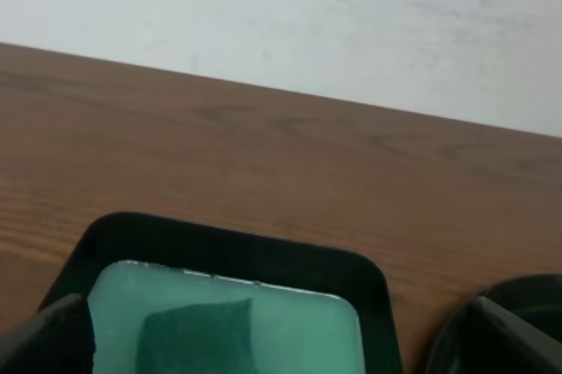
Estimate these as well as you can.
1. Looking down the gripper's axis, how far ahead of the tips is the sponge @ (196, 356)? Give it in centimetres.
Depth-wise, along the approach, the sponge @ (196, 356) lies in front of the fingers by 9.2 centimeters.
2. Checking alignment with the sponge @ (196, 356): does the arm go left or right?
The sponge @ (196, 356) lies to the gripper's left.
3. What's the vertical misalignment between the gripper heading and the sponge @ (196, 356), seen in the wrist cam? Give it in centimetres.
Relative to where the jaws point in the wrist view, the sponge @ (196, 356) is 11.8 centimeters down.
